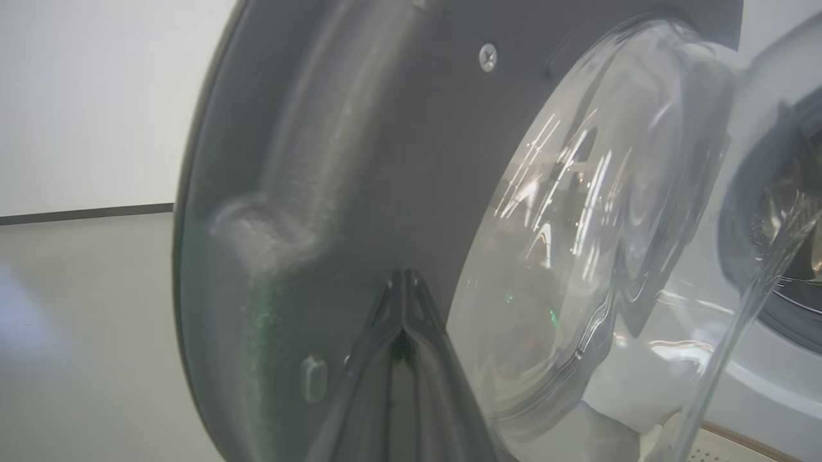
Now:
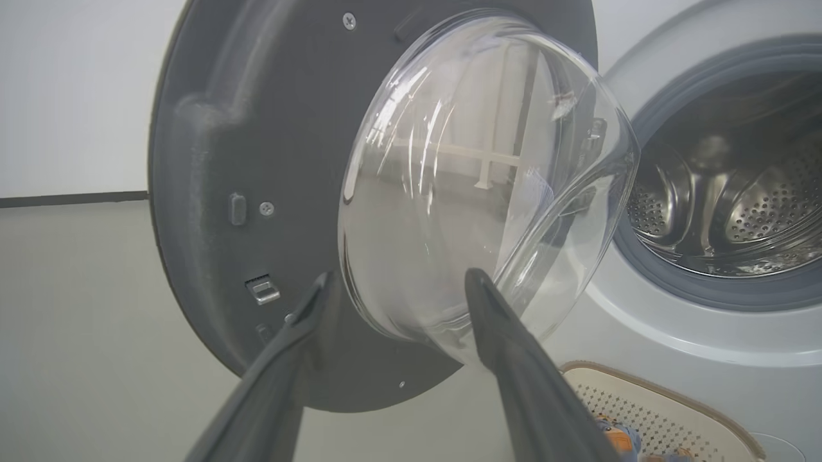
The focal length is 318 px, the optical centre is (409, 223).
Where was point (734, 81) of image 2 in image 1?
out of view
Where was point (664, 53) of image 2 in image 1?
out of view
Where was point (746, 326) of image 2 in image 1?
out of view
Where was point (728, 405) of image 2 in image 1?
out of view
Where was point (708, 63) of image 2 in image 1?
out of view
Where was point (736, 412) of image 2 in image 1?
out of view
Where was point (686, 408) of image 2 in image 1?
out of view
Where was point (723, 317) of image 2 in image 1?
out of view
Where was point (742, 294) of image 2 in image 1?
out of view
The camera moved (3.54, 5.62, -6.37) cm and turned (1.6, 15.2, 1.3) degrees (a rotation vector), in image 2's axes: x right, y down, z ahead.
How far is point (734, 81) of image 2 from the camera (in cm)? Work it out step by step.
In image 1: out of view, so can't triangulate
Depth ≈ 32.0 cm
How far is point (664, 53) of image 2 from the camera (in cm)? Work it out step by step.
In image 1: out of view, so can't triangulate
Depth ≈ 33.8 cm
